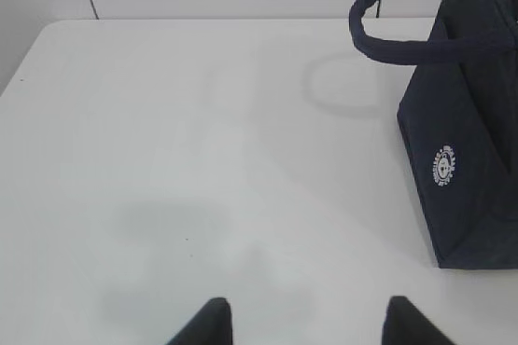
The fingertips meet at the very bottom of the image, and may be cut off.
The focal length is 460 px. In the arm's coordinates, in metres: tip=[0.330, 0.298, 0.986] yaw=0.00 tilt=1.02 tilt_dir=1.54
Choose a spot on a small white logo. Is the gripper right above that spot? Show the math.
Small white logo: pixel (445, 167)
Spot straight below the gripper: below the image
Offset right in the image ~ 0.132 m
Offset up in the image ~ 0.226 m
Image right, in the arm's axes = (cos(yaw), sin(yaw)) = (cos(0.00), sin(0.00)) = (1.000, 0.000)
Image up, in the arm's axes = (-sin(yaw), cos(yaw)) = (0.000, 1.000)
Move = offset right * image right + offset up * image up = 0.132 * (1.000, 0.000) + 0.226 * (0.000, 1.000) = (0.132, 0.226) m
New position = tip + move = (0.330, 0.298) + (0.132, 0.226) = (0.462, 0.524) m
Length of the move = sqrt(0.132**2 + 0.226**2) = 0.262 m
Lined up (within 0.02 m)? 0.262 >= 0.02, so no
